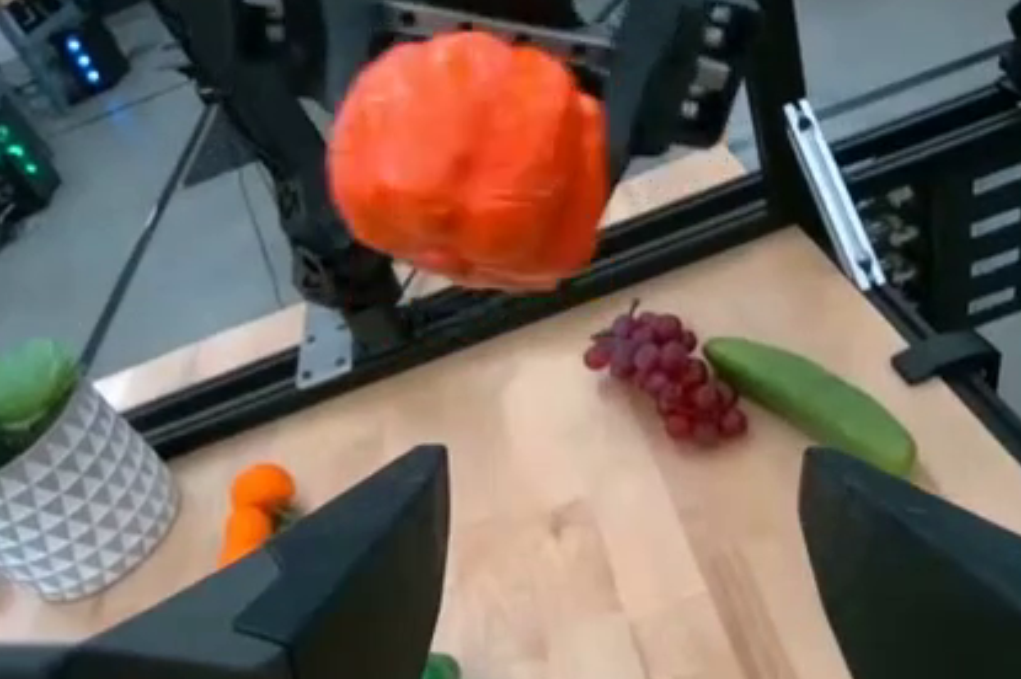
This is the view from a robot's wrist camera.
How wide is the cucumber seen at [773, 375] from the gripper's point of view? A rough figure will do.
Answer: About 37 mm across.
What's the grasp width for the orange pepper seen at [466, 148]? A rough figure will do.
Answer: I'd estimate 74 mm.
Checking: how far is the orange pepper seen at [466, 148] from my camera right now? A rough figure will do.
Answer: 194 mm or so.
